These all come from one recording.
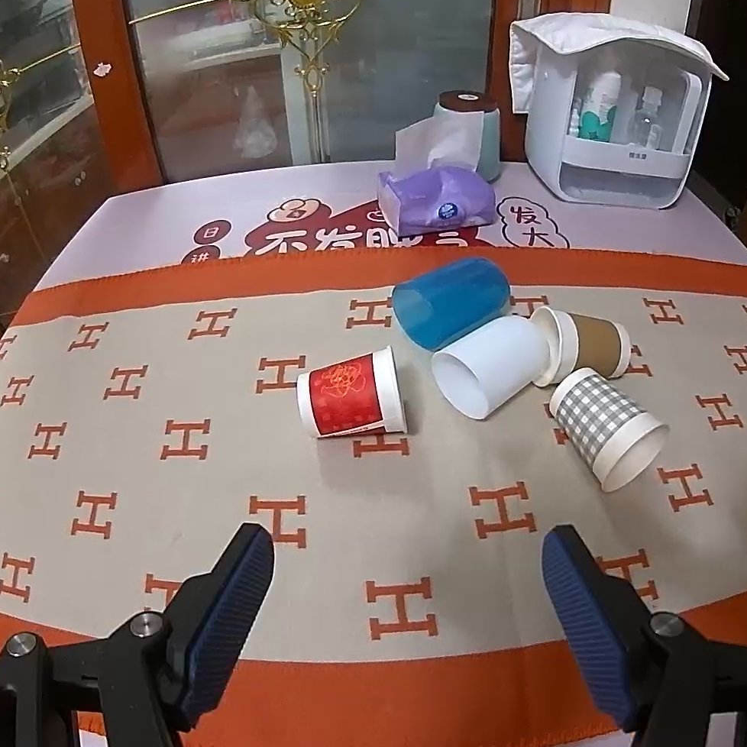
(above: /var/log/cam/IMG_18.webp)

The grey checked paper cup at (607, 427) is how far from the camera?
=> About 34.3 cm
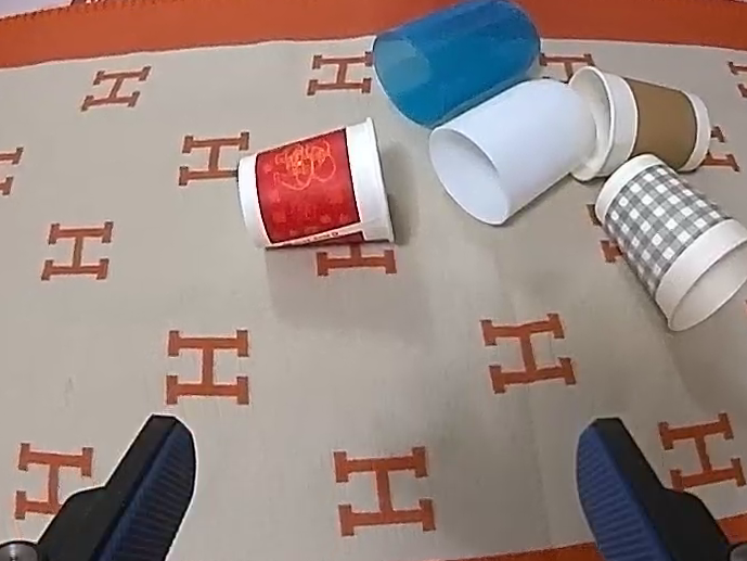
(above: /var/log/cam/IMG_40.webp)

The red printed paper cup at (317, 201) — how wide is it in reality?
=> About 8.1 cm
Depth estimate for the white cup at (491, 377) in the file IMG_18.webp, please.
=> About 38.6 cm
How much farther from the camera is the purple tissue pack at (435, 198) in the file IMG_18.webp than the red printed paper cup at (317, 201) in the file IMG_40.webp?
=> 21.1 cm
